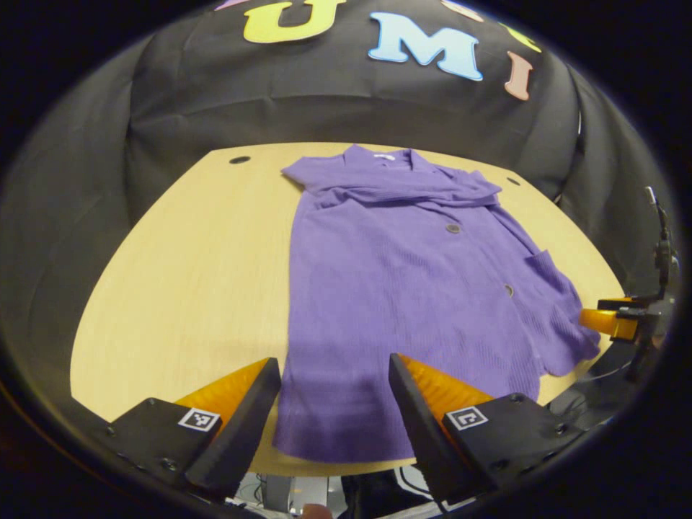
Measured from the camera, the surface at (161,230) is thirty-one centimetres away.
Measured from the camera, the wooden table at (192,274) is twenty-five centimetres away.
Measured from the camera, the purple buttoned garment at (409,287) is twenty-five centimetres away.
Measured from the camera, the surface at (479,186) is forty-one centimetres away.
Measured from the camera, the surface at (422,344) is twenty centimetres away.
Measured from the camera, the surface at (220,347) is nineteen centimetres away.
